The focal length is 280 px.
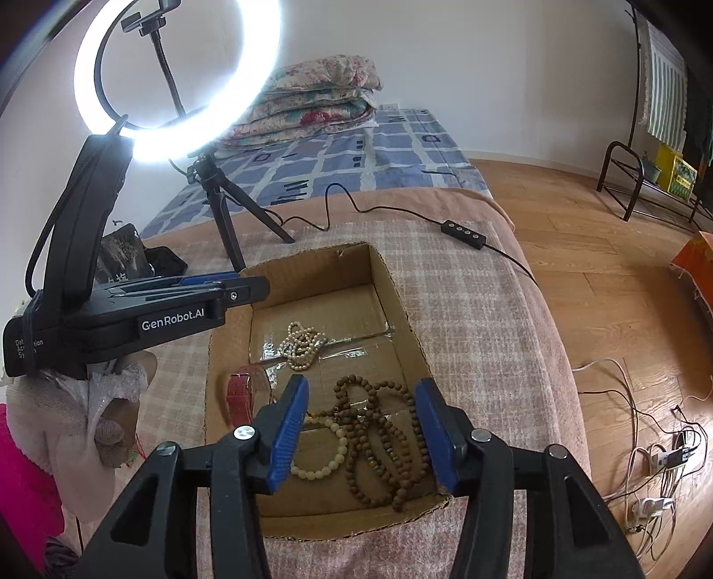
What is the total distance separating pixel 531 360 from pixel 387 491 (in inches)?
7.33

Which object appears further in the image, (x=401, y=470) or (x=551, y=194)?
(x=551, y=194)

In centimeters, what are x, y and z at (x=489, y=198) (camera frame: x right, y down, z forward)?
(24.5, -20.9, 44.3)

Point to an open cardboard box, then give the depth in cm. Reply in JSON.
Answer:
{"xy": [397, 308], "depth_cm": 24.1}

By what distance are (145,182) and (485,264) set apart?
1.031 meters

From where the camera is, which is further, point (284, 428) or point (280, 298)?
point (280, 298)

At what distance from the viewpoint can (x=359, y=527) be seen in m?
0.133

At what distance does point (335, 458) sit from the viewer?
0.200 m

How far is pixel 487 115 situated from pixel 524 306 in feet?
4.825

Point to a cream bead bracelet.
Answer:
(322, 458)

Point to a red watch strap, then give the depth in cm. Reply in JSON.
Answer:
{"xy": [238, 396], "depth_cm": 19.7}

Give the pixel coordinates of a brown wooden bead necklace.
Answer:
(379, 440)

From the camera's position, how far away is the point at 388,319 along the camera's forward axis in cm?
28.2

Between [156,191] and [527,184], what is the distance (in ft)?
5.451

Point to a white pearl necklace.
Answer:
(301,345)

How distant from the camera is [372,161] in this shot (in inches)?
25.46

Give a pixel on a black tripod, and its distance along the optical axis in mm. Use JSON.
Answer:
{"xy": [227, 214], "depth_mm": 303}

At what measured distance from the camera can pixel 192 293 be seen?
0.109m

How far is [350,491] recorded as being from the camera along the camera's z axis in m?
0.186

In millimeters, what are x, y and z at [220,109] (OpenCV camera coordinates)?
(-139, -202, 194)

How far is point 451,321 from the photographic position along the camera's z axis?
282 mm

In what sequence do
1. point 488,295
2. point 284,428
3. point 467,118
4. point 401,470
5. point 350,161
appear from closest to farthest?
point 284,428 → point 401,470 → point 488,295 → point 350,161 → point 467,118

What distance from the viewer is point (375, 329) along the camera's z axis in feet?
0.933
